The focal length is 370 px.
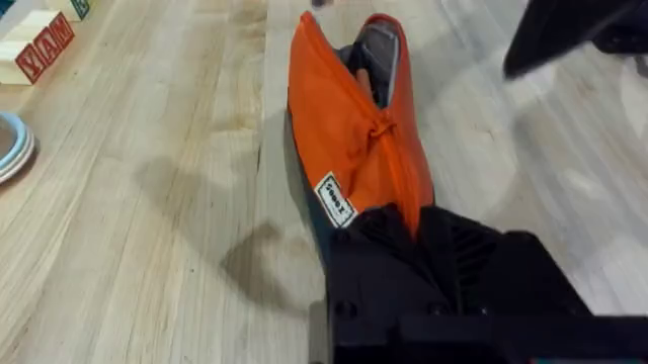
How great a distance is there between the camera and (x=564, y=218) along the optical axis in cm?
28.3

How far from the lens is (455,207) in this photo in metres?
0.288

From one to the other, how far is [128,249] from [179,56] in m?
0.231

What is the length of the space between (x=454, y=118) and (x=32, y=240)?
358 mm

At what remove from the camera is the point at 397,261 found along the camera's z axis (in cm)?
14.8

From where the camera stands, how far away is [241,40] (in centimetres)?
41.8

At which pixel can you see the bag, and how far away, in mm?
(339, 132), 209 mm

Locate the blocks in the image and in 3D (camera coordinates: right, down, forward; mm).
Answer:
(35, 46), at (-284, -139, 367)

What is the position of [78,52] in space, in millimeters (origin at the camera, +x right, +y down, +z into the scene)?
(-263, -145, 400)

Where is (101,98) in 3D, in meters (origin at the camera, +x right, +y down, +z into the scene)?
(-0.212, -0.084, 0.356)

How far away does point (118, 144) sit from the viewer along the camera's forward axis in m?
0.321

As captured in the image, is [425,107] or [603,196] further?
[425,107]

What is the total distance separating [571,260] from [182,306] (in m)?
0.270

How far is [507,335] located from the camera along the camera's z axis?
100 millimetres

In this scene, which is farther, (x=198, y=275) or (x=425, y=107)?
(x=425, y=107)

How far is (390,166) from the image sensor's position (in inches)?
7.49

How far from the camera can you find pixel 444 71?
1.286 ft

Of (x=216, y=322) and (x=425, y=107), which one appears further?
(x=425, y=107)

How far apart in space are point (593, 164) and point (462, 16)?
0.807 ft
